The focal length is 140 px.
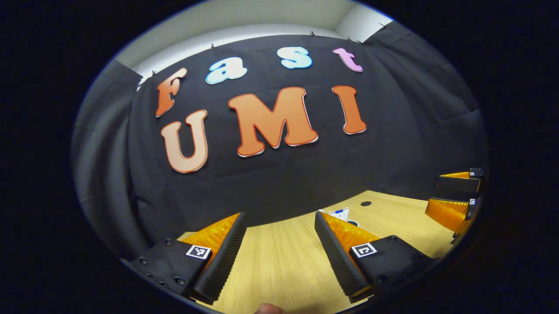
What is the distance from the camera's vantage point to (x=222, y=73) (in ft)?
1.301

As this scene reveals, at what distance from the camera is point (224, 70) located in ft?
1.302
